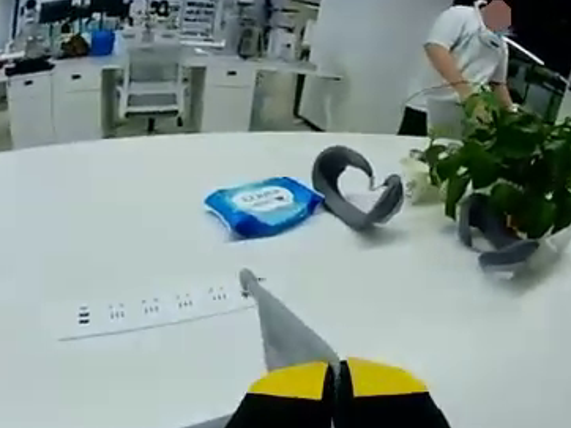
Operator: Which one is less deep in the scene, the surface at <210, 274> or the blue wipes pack at pixel <259, 204>? Answer in a sentence.
Robot: That would be the surface at <210, 274>.
Operator: What depth does the camera see the potted plant at pixel <516, 161> at? Answer in a sentence.
Robot: It's roughly 0.484 metres from the lens.
Operator: What distance separates the white power strip at pixel <156, 305> from the camera? Tell me briefly.
Robot: About 0.361 metres.
Operator: Compute the depth of the surface at <169, 425> in camera coordinates. Answer in a sentence.
Robot: I'd estimate 0.239 metres.
Operator: Which lies at the greater depth: the table at pixel <567, 329> or the surface at <174, 5>? Answer in a sentence.
Robot: That's the surface at <174, 5>.
Operator: Given the surface at <172, 149> and the surface at <264, 48>, return the one farther from the camera. Answer in a sentence.
Robot: The more distant is the surface at <264, 48>.
Operator: What's the depth of the surface at <497, 280> in this frame? Tell me briefly.
Robot: Close to 0.472 metres.
Operator: How far away from the viewer does the surface at <152, 103> sit? Answer in a sentence.
Robot: I'd estimate 2.269 metres.
